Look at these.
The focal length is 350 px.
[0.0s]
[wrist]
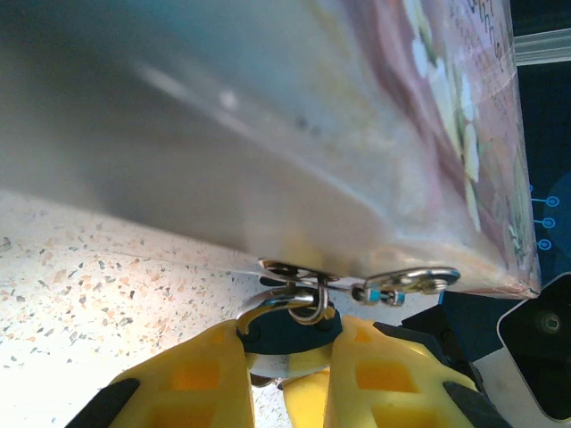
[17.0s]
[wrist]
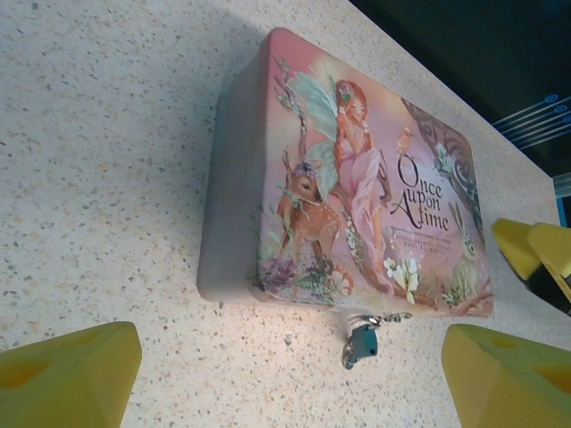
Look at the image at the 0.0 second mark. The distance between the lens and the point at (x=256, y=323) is 8 cm.
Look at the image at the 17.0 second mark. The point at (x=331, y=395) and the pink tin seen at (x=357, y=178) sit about 18 cm from each other.
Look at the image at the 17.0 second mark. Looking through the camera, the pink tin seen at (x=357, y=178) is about 24 cm away.
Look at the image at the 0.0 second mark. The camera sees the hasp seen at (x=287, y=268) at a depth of 8 cm.
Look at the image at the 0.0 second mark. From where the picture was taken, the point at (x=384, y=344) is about 7 cm away.
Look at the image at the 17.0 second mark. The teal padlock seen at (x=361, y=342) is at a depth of 28 cm.
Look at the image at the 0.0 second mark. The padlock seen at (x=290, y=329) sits 8 cm from the camera.
